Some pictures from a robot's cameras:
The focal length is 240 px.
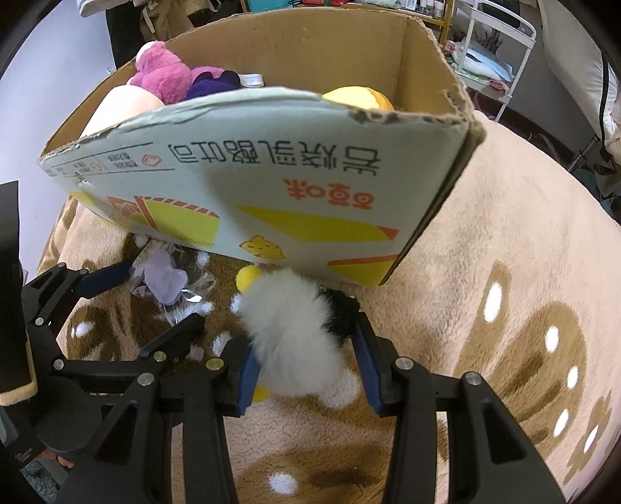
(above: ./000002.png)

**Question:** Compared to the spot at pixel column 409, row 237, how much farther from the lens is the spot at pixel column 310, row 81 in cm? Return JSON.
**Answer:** {"result_cm": 7.4}

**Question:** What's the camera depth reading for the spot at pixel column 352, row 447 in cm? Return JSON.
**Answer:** {"result_cm": 10.9}

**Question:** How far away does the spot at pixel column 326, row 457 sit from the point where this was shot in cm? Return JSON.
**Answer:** {"result_cm": 10.9}

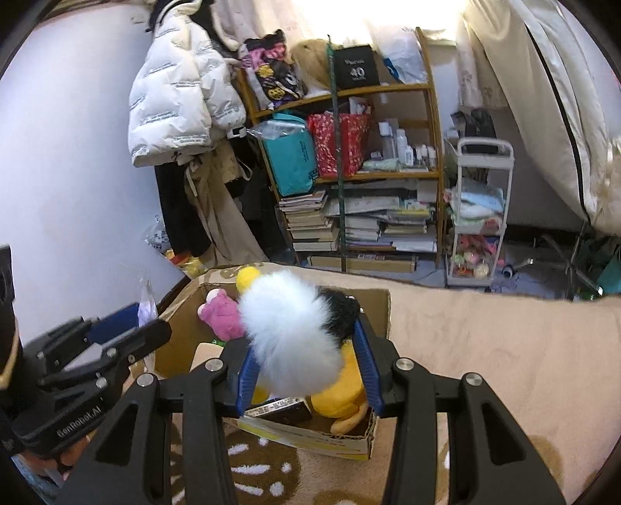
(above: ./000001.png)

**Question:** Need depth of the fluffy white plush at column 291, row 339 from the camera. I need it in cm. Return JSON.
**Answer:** {"result_cm": 8.6}

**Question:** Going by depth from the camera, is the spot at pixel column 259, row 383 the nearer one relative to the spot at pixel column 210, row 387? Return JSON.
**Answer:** {"result": false}

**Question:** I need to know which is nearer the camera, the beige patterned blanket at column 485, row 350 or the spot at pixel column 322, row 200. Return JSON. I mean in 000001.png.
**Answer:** {"result": "beige patterned blanket at column 485, row 350"}

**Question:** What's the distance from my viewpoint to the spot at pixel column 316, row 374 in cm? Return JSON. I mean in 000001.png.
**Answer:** {"result_cm": 8.5}

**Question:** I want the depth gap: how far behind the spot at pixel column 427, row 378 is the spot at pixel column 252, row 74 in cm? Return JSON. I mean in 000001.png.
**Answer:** {"result_cm": 60.5}

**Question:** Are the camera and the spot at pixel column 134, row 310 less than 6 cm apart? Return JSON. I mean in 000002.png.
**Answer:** {"result": false}

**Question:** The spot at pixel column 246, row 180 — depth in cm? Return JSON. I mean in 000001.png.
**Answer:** {"result_cm": 103.7}

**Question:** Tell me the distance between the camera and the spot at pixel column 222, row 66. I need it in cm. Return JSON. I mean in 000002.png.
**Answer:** {"result_cm": 13.9}

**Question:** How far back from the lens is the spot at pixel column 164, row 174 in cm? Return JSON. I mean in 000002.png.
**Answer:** {"result_cm": 6.5}

